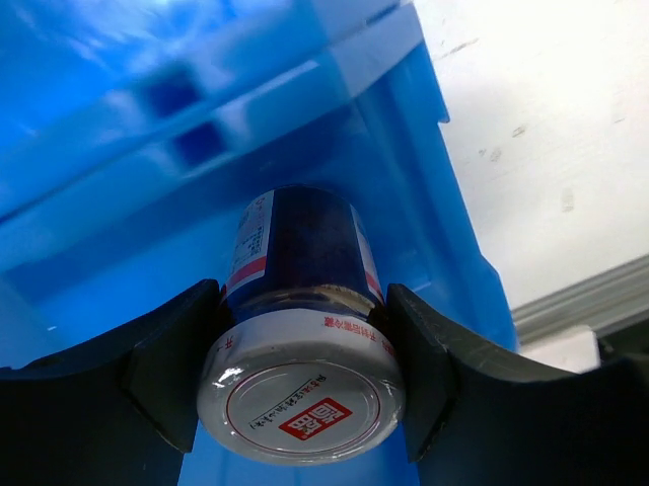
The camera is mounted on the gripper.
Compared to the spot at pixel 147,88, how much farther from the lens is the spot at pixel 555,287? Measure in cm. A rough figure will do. 16 centimetres
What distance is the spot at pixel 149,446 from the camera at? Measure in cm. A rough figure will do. 9 centimetres
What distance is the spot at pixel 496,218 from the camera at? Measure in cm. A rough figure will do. 22 centimetres
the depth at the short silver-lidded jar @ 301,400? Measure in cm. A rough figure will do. 10 centimetres
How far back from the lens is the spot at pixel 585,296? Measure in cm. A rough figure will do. 25 centimetres
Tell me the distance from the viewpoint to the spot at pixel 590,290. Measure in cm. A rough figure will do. 25 centimetres
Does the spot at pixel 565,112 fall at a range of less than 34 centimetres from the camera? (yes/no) yes
